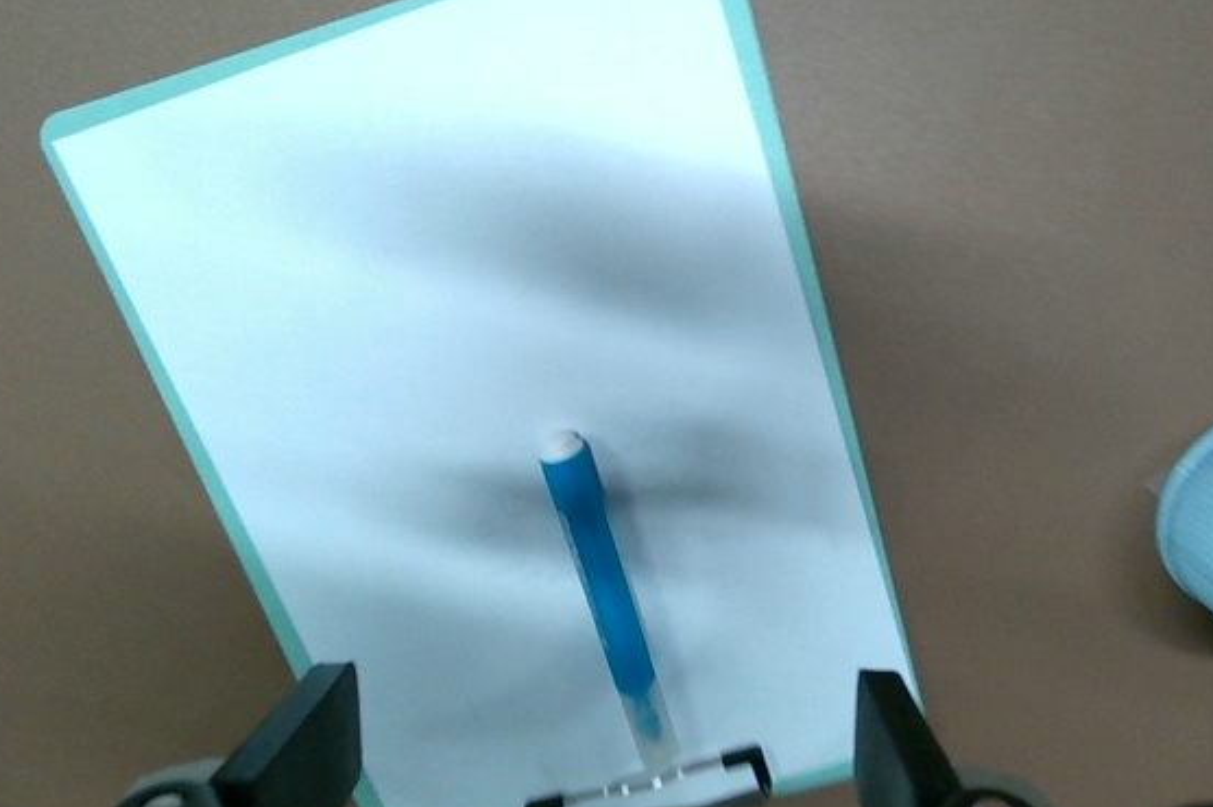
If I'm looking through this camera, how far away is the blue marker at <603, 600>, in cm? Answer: From the lens, the blue marker at <603, 600> is about 29.4 centimetres away.
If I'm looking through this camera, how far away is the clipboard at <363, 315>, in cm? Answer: From the lens, the clipboard at <363, 315> is about 27.7 centimetres away.
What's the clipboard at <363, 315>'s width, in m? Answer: The estimated width of the clipboard at <363, 315> is 0.221 metres.
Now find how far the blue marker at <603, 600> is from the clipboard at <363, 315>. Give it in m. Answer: The clipboard at <363, 315> and the blue marker at <603, 600> are 0.126 metres apart.
